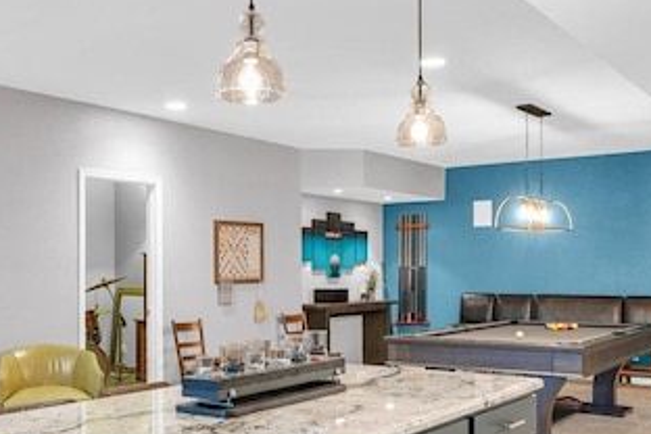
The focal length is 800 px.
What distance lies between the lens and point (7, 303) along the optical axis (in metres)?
5.47

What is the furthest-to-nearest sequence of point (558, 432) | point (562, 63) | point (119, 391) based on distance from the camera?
point (558, 432) > point (562, 63) > point (119, 391)

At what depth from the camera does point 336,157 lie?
8924 millimetres

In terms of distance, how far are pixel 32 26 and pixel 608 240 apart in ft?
24.3

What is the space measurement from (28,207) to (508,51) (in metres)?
3.45

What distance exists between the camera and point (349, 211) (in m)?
11.0

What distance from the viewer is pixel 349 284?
10.8m

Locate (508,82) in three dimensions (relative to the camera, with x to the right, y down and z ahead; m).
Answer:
(1.27, -0.94, 5.88)

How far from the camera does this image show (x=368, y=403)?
2.47m

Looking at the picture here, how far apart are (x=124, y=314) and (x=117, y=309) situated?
1.79 feet

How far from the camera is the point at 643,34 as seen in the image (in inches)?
141

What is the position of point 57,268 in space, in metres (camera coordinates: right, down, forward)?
(-2.03, 0.39, 5.85)

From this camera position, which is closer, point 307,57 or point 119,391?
point 119,391

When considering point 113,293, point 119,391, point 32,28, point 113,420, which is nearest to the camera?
point 113,420

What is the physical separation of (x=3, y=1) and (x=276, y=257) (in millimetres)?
4675

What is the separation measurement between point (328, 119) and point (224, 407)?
5057mm

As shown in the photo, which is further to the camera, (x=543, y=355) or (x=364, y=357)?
(x=364, y=357)

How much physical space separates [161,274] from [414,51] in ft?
9.81

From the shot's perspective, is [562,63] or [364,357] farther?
[364,357]

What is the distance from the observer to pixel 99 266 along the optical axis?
9.09 meters

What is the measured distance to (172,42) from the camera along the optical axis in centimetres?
466

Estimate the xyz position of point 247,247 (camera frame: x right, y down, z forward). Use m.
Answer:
(-0.77, 0.30, 7.75)

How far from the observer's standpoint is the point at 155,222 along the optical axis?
22.2ft
